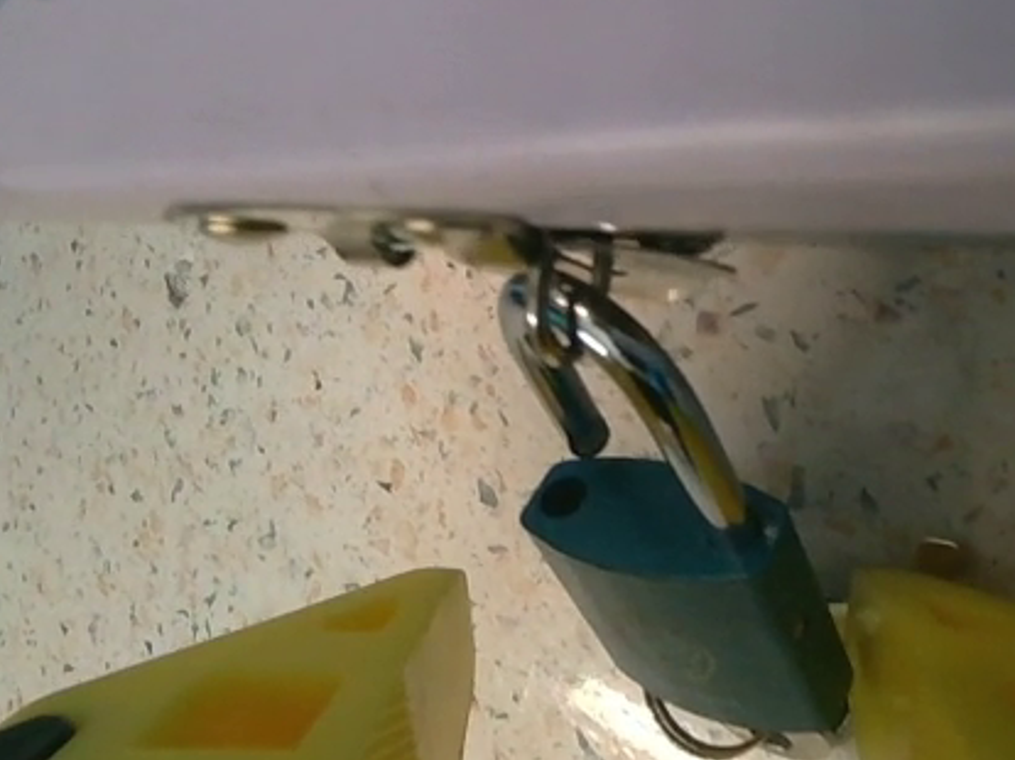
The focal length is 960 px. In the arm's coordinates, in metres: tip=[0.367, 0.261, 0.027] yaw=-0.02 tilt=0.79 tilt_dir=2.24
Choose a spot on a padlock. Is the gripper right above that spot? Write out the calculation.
Padlock: pixel (680, 562)
Where the gripper would land: (657, 616)
Offset right in the picture ~ 0.013 m
Offset up in the picture ~ 0.009 m
Picture right, in the arm's axes = (cos(yaw), sin(yaw)) = (cos(-0.02), sin(-0.02)) = (1.000, -0.020)
Picture up, in the arm's axes = (-sin(yaw), cos(yaw)) = (0.020, 1.000)
Move = offset right * picture right + offset up * picture up = 0.013 * (1.000, -0.020) + 0.009 * (0.020, 1.000) = (0.013, 0.009) m
Target = tip + move = (0.367, 0.261) + (0.013, 0.009) = (0.380, 0.270) m
Length of the move = sqrt(0.013**2 + 0.009**2) = 0.016 m
Lined up (within 0.02 m)? 0.016 < 0.02, so yes
